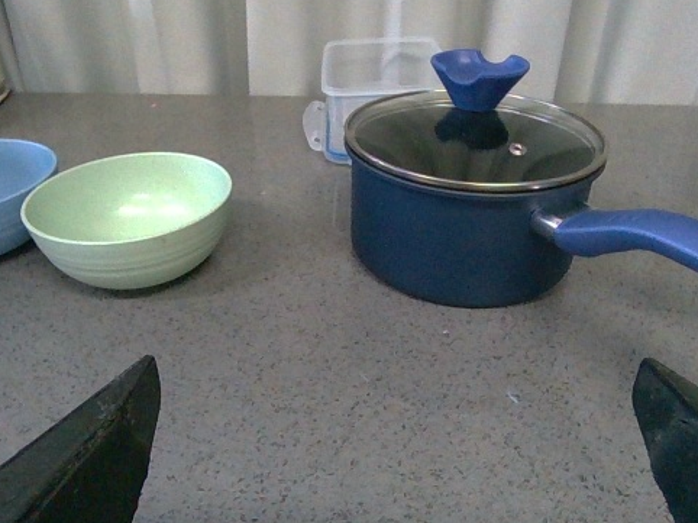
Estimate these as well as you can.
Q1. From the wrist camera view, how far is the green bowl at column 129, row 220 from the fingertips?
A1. 382 mm.

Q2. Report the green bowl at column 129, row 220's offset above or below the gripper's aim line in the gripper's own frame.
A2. Down: 137 mm.

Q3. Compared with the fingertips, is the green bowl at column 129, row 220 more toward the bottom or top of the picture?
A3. Top.

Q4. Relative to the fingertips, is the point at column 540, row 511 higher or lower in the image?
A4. Lower.

